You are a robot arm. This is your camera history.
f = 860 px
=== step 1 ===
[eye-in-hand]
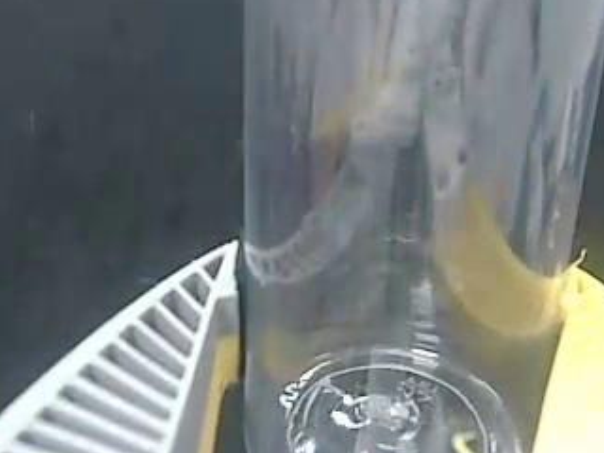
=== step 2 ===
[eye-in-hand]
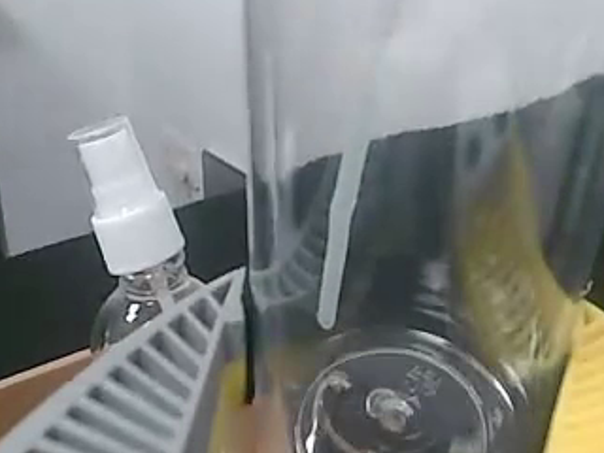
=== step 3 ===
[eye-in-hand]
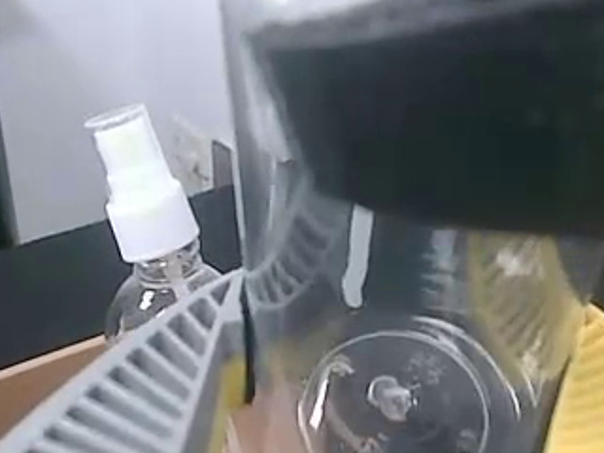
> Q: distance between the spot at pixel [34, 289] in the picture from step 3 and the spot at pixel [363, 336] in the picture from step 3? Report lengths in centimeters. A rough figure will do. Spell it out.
Forty-three centimetres
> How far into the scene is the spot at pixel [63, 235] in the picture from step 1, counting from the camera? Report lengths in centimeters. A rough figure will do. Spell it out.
Twenty-eight centimetres
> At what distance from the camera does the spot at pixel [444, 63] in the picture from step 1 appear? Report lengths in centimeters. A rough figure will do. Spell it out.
Nine centimetres
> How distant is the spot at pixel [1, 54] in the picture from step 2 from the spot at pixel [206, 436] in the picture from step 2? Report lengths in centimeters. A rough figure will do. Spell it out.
One hundred ninety-four centimetres
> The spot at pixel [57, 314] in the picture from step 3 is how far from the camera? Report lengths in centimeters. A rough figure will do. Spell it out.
Forty-eight centimetres
